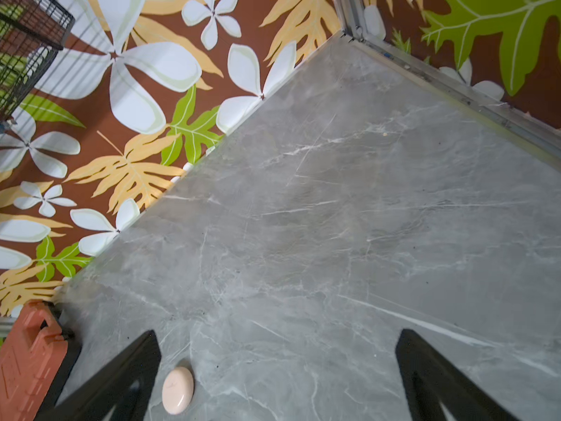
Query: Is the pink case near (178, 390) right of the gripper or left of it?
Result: Left!
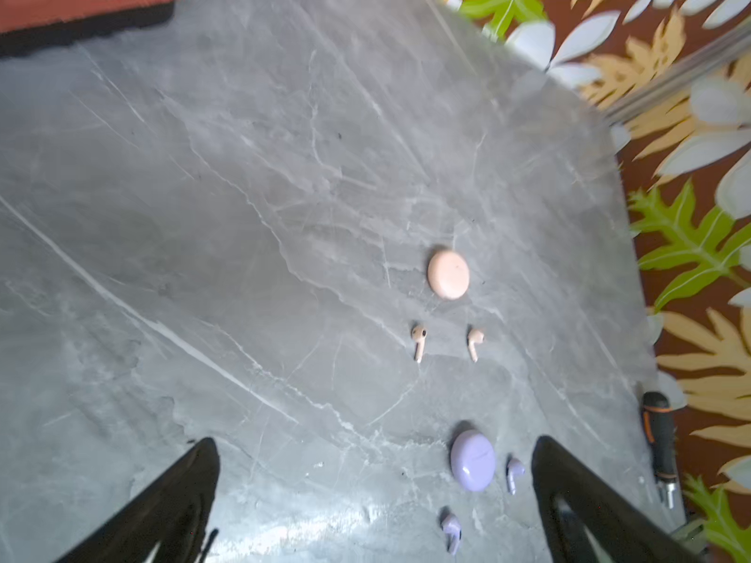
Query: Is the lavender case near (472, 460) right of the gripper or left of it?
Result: Right!
